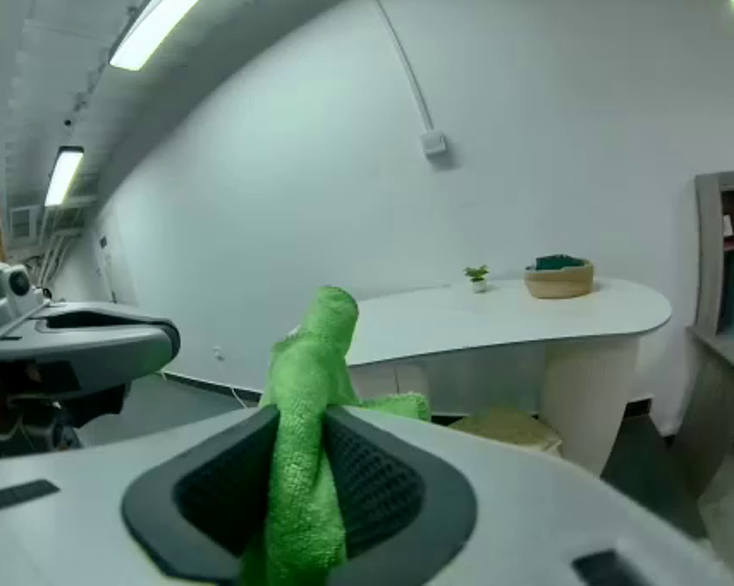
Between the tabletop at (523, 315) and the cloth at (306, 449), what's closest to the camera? cloth
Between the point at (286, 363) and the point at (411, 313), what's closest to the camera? point at (286, 363)
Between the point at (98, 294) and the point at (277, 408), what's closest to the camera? point at (277, 408)
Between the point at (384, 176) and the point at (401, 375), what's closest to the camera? point at (401, 375)
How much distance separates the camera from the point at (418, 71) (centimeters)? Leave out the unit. 92.7
